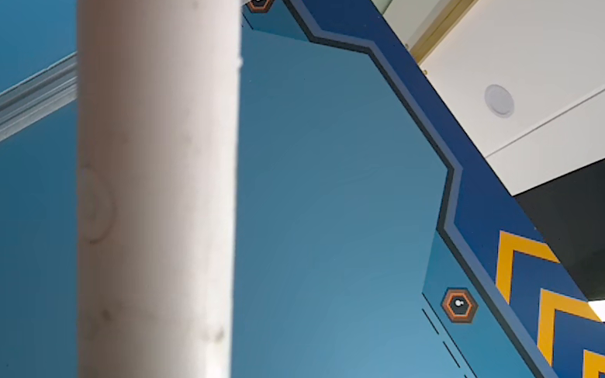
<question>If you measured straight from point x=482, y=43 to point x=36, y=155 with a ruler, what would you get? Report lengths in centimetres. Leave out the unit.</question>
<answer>186.2</answer>
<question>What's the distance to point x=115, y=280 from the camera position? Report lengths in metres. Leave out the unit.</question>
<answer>0.066</answer>
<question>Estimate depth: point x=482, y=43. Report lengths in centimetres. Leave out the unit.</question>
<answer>218.3</answer>
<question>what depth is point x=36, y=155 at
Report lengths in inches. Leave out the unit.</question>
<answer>26.9</answer>
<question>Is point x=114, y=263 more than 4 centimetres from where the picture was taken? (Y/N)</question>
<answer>Y.</answer>
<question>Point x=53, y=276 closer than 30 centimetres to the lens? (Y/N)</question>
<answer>N.</answer>
